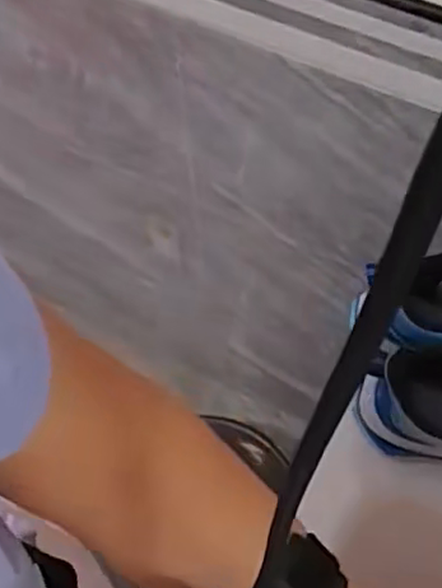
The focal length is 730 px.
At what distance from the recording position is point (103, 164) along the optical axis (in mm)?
1153

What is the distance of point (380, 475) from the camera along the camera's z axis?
590mm

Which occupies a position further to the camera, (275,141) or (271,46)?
(275,141)

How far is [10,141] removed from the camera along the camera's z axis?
124.8 centimetres

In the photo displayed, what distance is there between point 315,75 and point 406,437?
40.0 centimetres

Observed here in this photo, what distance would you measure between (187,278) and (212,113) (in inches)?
16.74

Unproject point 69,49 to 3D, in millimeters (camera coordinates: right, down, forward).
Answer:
(-190, -312, 971)

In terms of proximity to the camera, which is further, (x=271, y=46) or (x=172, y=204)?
(x=172, y=204)

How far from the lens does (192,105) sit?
35.16 inches

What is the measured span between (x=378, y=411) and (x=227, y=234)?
23.04 inches

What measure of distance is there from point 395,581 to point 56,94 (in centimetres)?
81.5

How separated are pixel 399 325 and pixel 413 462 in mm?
119

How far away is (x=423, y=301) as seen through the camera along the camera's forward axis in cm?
62.9

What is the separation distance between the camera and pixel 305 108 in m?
0.798

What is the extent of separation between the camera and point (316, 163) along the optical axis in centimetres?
84.5

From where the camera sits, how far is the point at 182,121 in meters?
0.929

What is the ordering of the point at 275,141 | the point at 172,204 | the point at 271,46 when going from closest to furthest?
1. the point at 271,46
2. the point at 275,141
3. the point at 172,204

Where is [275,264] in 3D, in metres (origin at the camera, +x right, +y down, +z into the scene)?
(0.085, -0.044, 1.101)

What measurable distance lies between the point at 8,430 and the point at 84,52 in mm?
771

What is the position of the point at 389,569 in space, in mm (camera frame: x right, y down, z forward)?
(143, 235, 598)

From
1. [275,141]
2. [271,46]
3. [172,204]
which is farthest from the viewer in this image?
[172,204]

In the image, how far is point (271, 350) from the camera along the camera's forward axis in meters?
1.320
